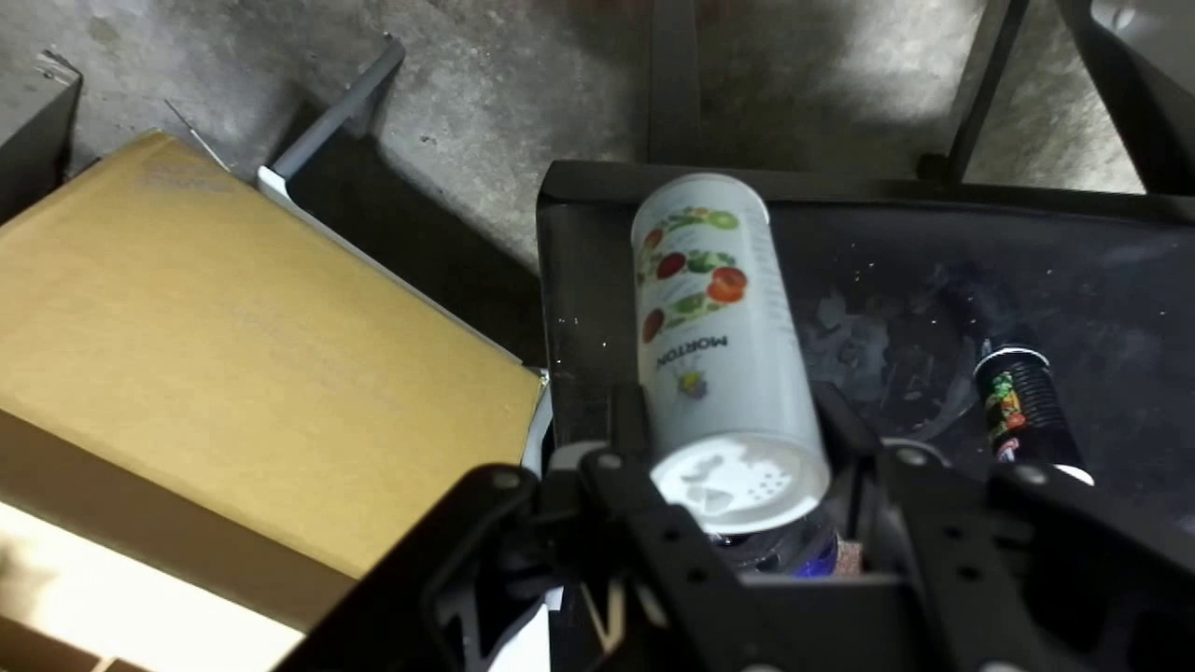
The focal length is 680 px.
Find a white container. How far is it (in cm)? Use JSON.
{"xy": [740, 468], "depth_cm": 14.1}
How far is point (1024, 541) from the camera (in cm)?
11.5
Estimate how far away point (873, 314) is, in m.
0.410
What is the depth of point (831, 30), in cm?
93.2
